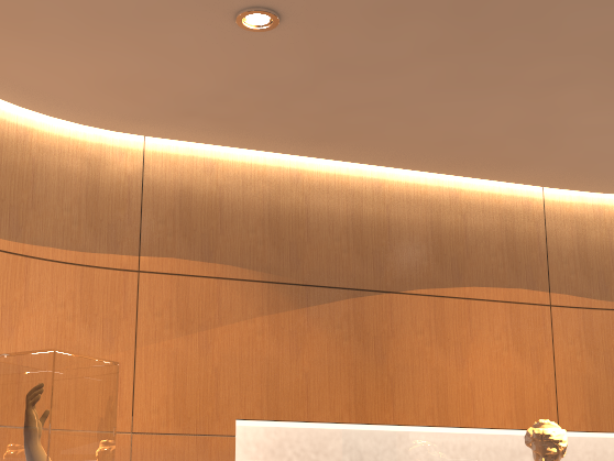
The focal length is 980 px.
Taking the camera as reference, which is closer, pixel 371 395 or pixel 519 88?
pixel 519 88

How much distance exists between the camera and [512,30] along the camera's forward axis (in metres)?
4.08

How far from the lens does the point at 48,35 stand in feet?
13.5

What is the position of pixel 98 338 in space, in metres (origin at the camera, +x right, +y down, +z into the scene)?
(-1.05, 0.54, 4.88)

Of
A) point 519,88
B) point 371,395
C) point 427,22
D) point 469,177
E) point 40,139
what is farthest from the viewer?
point 469,177

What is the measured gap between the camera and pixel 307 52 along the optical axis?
4.26 meters

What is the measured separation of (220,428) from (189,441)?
6.9 inches

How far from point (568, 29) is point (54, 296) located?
8.86ft

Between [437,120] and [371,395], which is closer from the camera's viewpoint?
[437,120]

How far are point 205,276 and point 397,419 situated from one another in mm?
1316

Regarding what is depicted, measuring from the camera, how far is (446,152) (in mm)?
5402

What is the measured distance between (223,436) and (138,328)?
71cm

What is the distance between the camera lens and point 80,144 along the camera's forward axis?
201 inches

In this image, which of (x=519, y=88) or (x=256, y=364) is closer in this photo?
(x=519, y=88)

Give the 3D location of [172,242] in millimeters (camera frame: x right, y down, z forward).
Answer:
(-714, 65, 5161)

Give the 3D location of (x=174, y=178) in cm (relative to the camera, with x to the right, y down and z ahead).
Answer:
(-72, -28, 526)

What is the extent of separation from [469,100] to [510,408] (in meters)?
1.89

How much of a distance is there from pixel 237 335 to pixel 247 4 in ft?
6.32

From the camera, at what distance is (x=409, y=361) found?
5.45m

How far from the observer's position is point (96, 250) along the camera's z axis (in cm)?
499

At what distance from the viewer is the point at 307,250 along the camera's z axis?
542 centimetres

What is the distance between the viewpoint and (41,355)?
383cm

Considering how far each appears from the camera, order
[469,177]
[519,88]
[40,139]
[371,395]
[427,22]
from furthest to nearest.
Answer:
[469,177]
[371,395]
[40,139]
[519,88]
[427,22]
